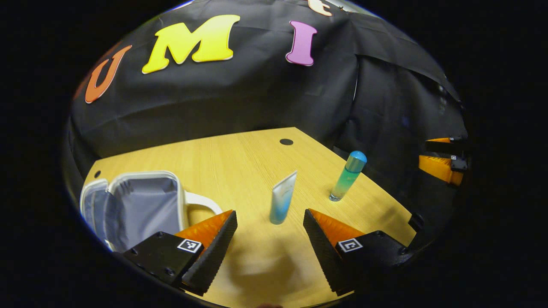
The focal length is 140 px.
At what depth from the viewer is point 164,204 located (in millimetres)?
198

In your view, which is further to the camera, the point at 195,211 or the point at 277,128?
the point at 277,128

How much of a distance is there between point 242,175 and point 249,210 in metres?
0.115

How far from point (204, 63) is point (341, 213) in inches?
25.01

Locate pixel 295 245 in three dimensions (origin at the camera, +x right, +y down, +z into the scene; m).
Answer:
(0.038, 0.179, 0.185)

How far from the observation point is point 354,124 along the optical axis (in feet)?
2.084

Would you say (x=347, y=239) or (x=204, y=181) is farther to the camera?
(x=204, y=181)

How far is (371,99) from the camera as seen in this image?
500 millimetres

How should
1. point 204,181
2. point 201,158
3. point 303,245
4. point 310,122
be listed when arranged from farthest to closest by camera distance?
point 310,122 > point 201,158 > point 204,181 > point 303,245

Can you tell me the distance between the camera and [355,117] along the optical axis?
61.9 centimetres

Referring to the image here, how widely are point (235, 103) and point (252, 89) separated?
0.089m

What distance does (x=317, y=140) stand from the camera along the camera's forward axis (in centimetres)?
72.6

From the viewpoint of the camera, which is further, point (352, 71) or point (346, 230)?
point (352, 71)

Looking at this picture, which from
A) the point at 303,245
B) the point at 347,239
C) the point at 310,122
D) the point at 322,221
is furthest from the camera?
the point at 310,122

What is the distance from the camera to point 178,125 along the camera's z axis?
1.289ft

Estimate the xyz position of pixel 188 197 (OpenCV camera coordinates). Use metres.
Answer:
(-0.165, 0.093, 0.215)

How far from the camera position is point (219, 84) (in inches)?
15.15

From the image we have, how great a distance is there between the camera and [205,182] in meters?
0.294

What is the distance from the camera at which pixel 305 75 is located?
19.41 inches

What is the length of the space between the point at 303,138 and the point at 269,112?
7.41 inches

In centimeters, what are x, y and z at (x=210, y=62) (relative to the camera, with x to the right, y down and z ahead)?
(-21.7, -36.4, 32.0)

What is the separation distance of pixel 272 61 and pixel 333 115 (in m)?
0.464

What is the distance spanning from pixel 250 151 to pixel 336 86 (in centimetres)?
59.6
